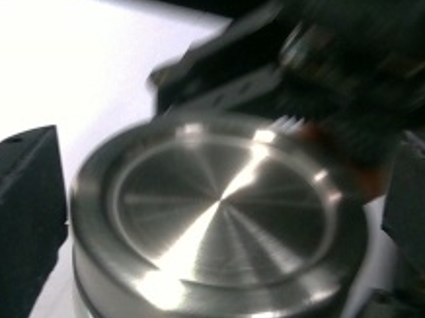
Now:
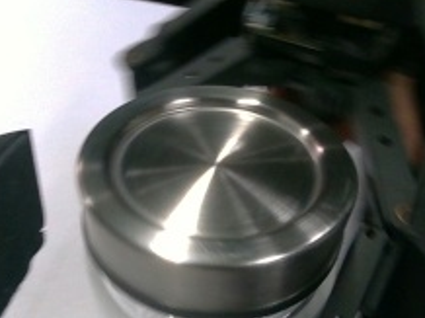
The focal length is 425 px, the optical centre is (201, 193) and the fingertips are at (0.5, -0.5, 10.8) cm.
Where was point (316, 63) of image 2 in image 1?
[351, 101]
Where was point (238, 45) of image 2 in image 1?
[270, 75]
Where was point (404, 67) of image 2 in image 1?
out of view
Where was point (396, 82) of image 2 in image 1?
out of view
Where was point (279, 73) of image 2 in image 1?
[310, 108]
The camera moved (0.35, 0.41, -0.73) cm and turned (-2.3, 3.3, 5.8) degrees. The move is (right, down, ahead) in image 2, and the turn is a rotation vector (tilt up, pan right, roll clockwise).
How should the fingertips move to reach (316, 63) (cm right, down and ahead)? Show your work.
In image 1: (351, 101)
Lens distortion: small
Corrected for the turn = (351, 101) rotated by (2.3, -3.3, -5.8) degrees = (315, 71)
Shift in y = 71 - 63 = 8 px, too small to triangulate
Depth: about 14.6 cm
Right of the camera = (x - centre x) * depth / focal length = (316 - 201) * 14.6 / 425 = 4.0 cm
Down from the camera = (y - centre y) * depth / focal length = (63 - 193) * 14.6 / 425 = -4.5 cm
Offset = (right, down, depth) - fingertips = (4.0, -4.5, 14.6) - (0.5, -0.5, 10.8) = (3.5, -4.0, 3.8) cm
Between the fingers? no
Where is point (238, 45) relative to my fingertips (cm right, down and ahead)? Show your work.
In image 1: (270, 75)
Lens distortion: small
Corrected for the turn = (270, 75) rotated by (2.3, -3.3, -5.8) degrees = (233, 52)
Shift in y = 52 - 45 = 7 px, too small to triangulate
Depth: about 15.2 cm
Right of the camera = (x - centre x) * depth / focal length = (238 - 201) * 15.2 / 425 = 1.3 cm
Down from the camera = (y - centre y) * depth / focal length = (45 - 193) * 15.2 / 425 = -5.3 cm
Offset = (right, down, depth) - fingertips = (1.3, -5.3, 15.2) - (0.5, -0.5, 10.8) = (0.8, -4.8, 4.4) cm
Between the fingers? no
